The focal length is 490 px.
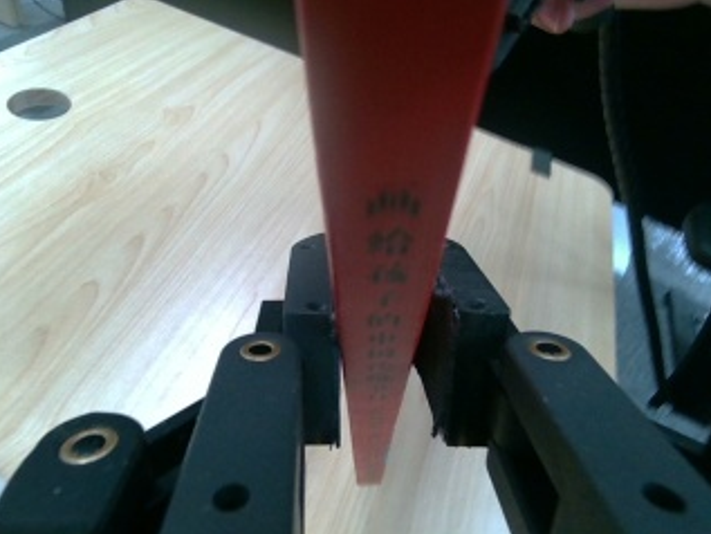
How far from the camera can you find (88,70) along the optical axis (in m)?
0.455

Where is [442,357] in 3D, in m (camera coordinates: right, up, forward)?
(0.014, -0.015, 0.082)

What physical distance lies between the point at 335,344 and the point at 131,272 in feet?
0.913

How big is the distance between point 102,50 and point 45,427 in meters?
0.406

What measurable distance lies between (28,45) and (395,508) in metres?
0.531

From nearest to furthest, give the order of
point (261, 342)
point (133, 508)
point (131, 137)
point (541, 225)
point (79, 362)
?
point (133, 508) < point (261, 342) < point (79, 362) < point (131, 137) < point (541, 225)

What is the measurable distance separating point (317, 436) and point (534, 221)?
17.01 inches

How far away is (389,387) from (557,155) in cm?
66.6

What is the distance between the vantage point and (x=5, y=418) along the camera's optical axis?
237 mm

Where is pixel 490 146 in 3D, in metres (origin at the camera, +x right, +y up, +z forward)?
(0.146, 0.131, 0.541)

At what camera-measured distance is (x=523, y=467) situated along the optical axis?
0.234 feet

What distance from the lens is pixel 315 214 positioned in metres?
0.401

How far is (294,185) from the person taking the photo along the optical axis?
1.376 ft

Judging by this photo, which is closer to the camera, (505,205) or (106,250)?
(106,250)

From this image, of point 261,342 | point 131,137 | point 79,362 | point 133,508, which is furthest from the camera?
point 131,137

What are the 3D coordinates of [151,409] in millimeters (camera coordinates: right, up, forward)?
(-113, -79, 260)

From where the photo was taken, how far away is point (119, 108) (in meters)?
0.429

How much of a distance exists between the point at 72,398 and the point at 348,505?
6.27 inches

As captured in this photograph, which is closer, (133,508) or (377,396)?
(133,508)

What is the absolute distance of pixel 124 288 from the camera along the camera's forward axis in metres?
0.307

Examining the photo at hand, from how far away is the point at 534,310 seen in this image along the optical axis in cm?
38.9

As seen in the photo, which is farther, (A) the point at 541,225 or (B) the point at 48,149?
(A) the point at 541,225

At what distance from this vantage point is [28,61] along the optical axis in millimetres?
442
